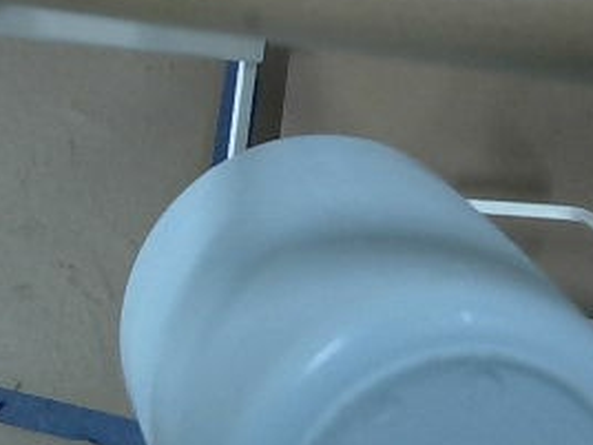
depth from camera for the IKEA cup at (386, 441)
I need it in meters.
0.118
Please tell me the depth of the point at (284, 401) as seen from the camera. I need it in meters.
0.118
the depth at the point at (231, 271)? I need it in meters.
0.148
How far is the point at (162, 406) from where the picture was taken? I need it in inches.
6.0
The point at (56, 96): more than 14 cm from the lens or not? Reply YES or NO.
YES.
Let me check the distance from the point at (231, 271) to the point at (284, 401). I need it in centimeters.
3.3
